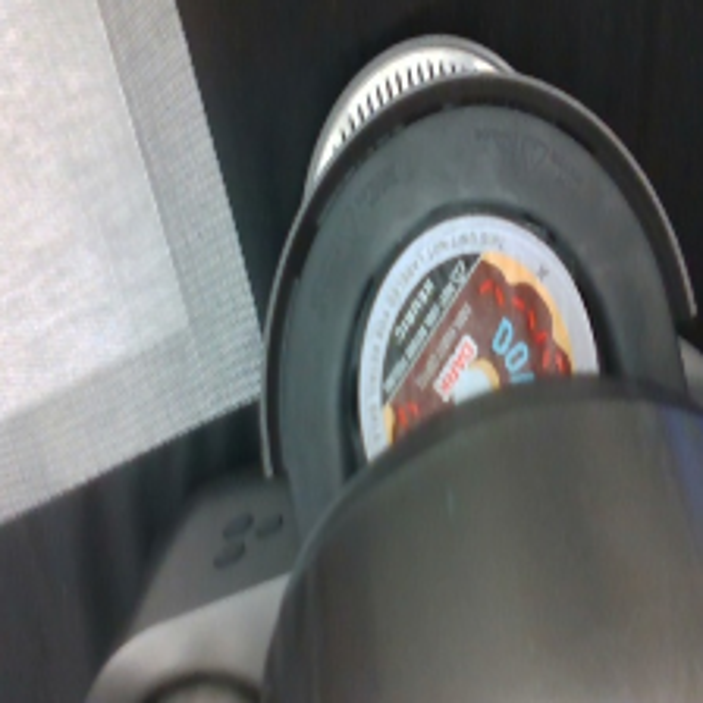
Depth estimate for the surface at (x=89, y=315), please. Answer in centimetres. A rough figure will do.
Roughly 47cm.
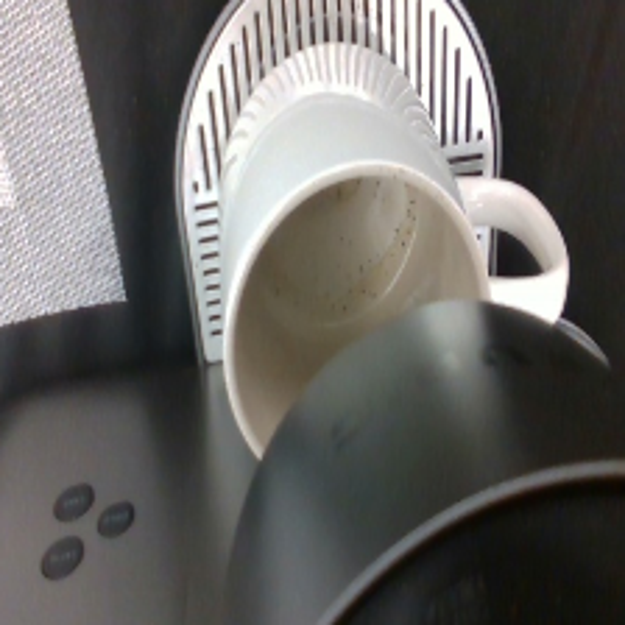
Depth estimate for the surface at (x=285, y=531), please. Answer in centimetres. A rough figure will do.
Roughly 13cm.
